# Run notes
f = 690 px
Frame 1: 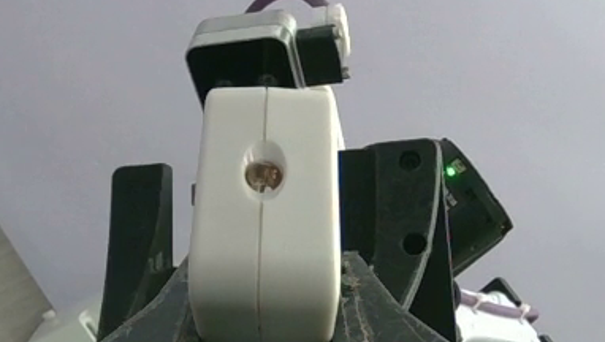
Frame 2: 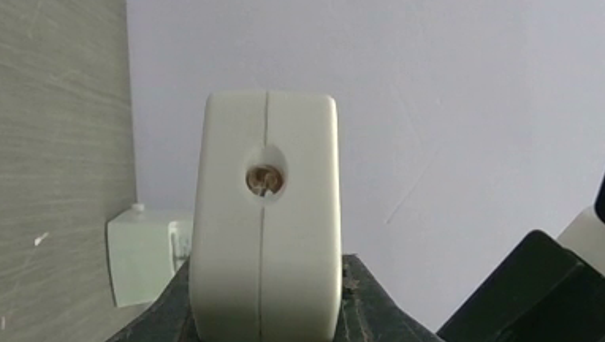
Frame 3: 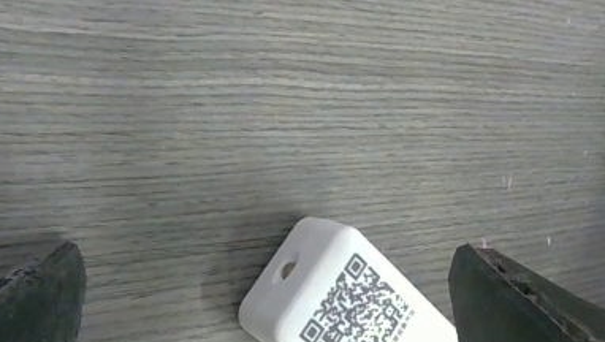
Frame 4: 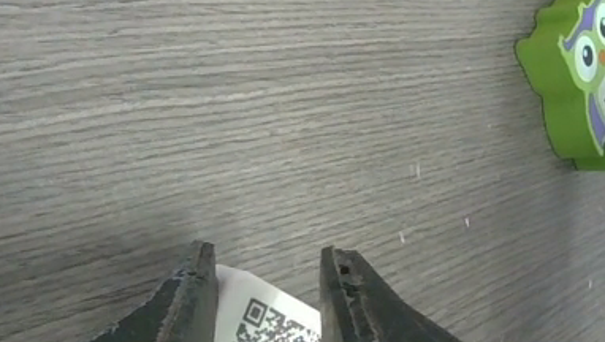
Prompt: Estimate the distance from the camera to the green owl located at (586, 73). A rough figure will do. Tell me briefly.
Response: 26 cm or so.

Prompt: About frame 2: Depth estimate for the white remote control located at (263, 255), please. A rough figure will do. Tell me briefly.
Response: I'd estimate 9 cm.

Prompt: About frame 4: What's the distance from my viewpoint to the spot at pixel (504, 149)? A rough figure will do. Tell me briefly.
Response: 26 cm.

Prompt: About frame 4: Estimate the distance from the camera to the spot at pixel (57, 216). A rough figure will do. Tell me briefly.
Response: The camera is 14 cm from the spot at pixel (57, 216).

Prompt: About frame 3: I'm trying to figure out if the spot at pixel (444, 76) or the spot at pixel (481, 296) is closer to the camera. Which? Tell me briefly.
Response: It looks like the spot at pixel (481, 296) is nearer.

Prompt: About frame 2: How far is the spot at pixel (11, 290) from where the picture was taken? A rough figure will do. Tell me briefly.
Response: About 50 cm from the camera.

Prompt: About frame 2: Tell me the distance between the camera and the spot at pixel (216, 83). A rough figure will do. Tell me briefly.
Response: The depth is 87 cm.

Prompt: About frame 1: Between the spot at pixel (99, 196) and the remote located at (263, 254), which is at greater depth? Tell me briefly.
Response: The spot at pixel (99, 196) is the more distant one.

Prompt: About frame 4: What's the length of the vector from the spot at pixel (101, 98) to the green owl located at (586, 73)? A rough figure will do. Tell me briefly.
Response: 19 cm

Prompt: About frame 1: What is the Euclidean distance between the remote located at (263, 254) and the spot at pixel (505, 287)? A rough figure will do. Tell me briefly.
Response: Somewhere around 54 cm.

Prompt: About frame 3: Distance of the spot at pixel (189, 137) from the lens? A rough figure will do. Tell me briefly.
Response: Depth: 17 cm.

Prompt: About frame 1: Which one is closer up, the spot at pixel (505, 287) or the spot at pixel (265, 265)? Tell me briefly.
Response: The spot at pixel (265, 265) is nearer.

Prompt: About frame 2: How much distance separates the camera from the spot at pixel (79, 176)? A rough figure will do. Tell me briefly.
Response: The camera is 65 cm from the spot at pixel (79, 176).

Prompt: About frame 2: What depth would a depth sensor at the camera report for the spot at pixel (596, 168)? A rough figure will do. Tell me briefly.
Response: 85 cm, roughly.

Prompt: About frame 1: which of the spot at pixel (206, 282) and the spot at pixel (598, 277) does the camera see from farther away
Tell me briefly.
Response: It would be the spot at pixel (598, 277).

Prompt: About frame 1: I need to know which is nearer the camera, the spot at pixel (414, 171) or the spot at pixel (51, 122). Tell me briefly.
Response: The spot at pixel (414, 171), I think.

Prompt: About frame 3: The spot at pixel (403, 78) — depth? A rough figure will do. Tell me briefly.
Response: I'd say 20 cm.

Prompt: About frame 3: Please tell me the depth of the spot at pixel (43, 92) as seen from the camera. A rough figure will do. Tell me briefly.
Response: The depth is 15 cm.

